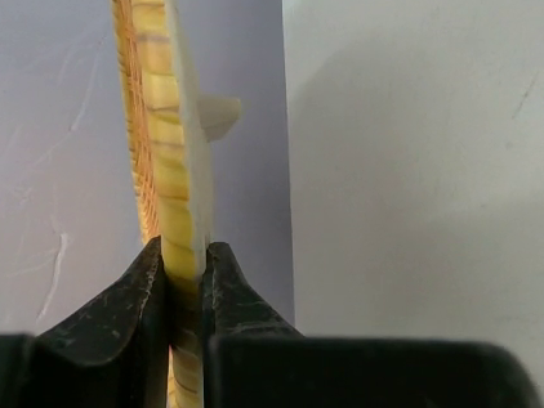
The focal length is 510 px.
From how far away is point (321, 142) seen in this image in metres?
0.320

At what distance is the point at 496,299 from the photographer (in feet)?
0.666

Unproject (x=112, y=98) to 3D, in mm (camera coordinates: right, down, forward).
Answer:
(-117, -78, 362)

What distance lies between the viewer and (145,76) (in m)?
0.103

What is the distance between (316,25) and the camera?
340 mm

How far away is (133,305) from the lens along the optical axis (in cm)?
9.1

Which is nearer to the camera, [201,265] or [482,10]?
[201,265]

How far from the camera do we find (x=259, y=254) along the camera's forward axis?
373 millimetres

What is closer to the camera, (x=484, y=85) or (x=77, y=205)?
(x=484, y=85)

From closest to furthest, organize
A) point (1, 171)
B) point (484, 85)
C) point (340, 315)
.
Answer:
point (484, 85) < point (340, 315) < point (1, 171)

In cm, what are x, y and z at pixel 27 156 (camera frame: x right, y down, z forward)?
(-16.4, -3.2, 32.2)

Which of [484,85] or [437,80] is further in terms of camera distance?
[437,80]

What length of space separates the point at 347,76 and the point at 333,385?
0.943 feet

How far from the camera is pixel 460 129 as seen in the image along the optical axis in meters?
0.226

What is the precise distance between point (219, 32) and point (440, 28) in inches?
8.87

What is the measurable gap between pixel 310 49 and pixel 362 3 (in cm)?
5.5

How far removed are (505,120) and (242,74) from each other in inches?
10.04

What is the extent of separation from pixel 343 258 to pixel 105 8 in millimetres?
264

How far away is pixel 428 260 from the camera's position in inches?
9.25

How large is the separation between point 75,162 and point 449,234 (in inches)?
9.52

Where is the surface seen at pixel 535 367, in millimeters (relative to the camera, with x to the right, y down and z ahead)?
(91, 57, 187)

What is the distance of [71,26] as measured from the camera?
36.1 cm

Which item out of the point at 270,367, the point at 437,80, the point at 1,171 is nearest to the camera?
the point at 270,367
